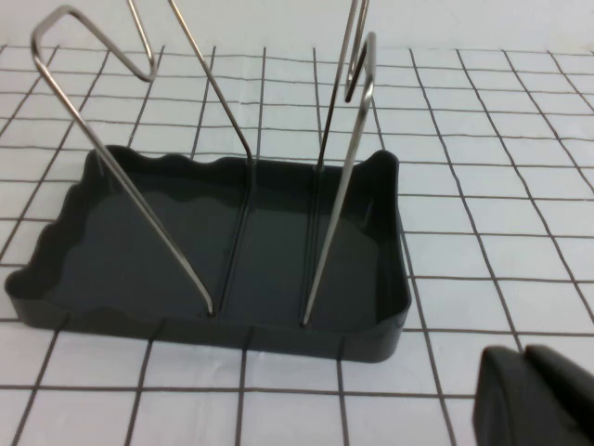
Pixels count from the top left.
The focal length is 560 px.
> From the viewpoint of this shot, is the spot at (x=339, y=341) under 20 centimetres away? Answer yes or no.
no
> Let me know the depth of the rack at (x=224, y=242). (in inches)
It's 14.0 inches away.
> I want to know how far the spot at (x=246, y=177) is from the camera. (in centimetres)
Roughly 39.3 centimetres from the viewpoint.
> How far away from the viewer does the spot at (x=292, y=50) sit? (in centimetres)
Its depth is about 54.7 centimetres.
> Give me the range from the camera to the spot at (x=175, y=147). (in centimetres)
43.0 centimetres from the camera.
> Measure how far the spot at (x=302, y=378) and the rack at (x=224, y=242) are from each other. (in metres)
It's about 0.108 metres.
